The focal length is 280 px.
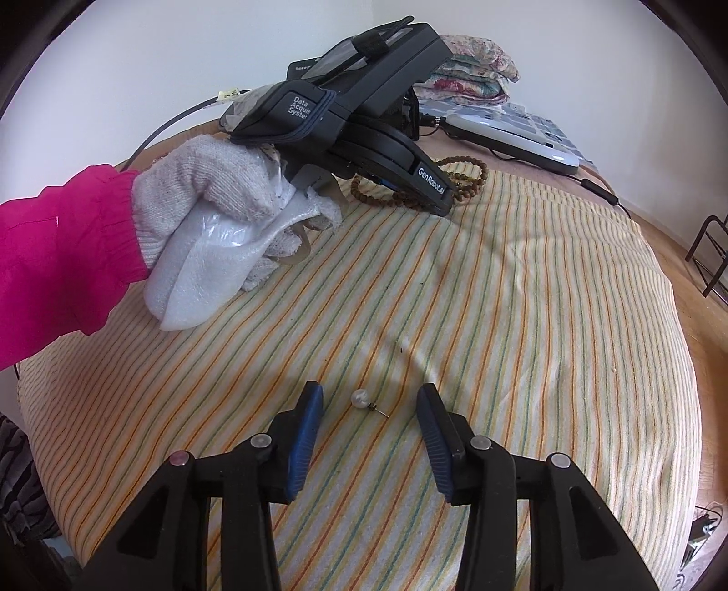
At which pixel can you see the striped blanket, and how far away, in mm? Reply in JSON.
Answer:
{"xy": [500, 296], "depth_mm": 157}

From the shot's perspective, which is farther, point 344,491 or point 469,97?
point 469,97

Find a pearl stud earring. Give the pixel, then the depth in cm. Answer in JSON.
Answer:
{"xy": [364, 400], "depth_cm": 12.1}

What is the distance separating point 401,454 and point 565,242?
0.215m

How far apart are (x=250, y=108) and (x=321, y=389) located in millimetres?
122

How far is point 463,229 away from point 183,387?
0.215m

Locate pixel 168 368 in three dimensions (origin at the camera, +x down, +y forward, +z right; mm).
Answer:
(30, 131, -115)

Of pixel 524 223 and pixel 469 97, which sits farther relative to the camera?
pixel 469 97

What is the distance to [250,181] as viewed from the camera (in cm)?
10.5

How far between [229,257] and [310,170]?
6.1 centimetres

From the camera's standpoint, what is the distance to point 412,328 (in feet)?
0.477

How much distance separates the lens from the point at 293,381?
5.06 inches

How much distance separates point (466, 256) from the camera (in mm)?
179

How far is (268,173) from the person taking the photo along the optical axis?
11.2 centimetres

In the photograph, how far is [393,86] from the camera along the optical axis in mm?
101

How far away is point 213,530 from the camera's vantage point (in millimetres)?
79

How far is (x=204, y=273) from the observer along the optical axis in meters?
0.118

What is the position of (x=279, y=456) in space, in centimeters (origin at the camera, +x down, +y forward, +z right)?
(4.0, 7.0, -2.5)

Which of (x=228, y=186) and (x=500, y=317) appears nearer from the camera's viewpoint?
(x=228, y=186)
